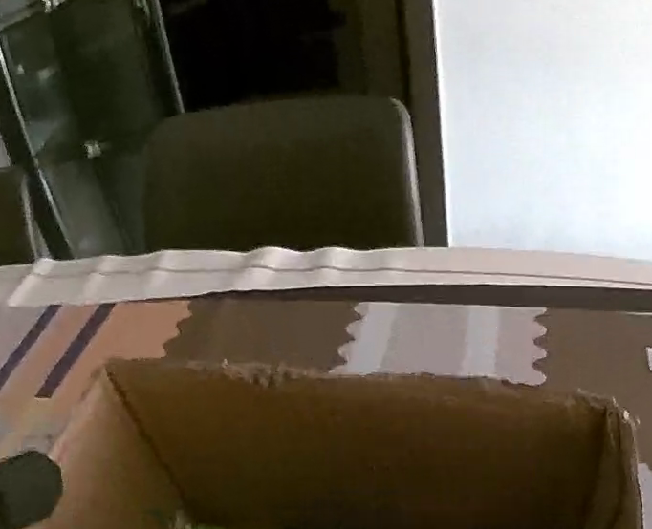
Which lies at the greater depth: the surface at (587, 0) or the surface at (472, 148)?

the surface at (472, 148)

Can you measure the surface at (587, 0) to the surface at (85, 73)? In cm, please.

around 136.6 centimeters

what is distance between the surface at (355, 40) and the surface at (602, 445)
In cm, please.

around 145.0 centimeters

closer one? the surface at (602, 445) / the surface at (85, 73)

the surface at (602, 445)

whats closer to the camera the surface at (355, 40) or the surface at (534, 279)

the surface at (534, 279)

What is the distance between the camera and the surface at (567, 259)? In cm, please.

around 52.4 centimeters

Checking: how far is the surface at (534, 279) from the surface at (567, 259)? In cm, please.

around 4.7 centimeters

